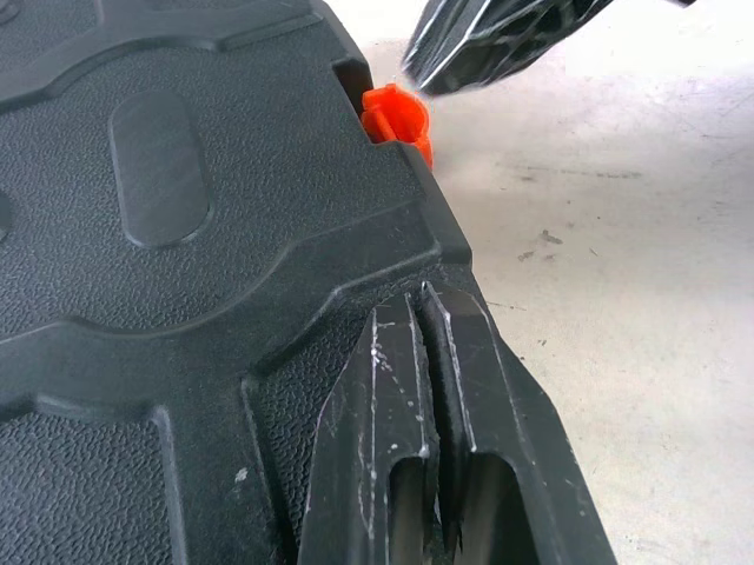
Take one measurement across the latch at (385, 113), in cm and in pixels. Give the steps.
Real span ≈ 2.3 cm
Endpoints: (361, 102), (430, 134)
Span in pixels = √((430 − 361)² + (134 − 102)²) = 76 px
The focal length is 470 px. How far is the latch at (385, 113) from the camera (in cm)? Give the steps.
Depth = focal length × real span ÷ span in pixels = 470 × 2.3 ÷ 76 = 14.2 cm
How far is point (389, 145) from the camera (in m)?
0.12
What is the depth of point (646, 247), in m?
0.16
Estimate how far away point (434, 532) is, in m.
0.06
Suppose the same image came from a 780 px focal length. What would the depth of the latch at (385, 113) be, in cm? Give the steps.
Depth = focal length × real span ÷ span in pixels = 780 × 2.3 ÷ 76 = 23.6 cm
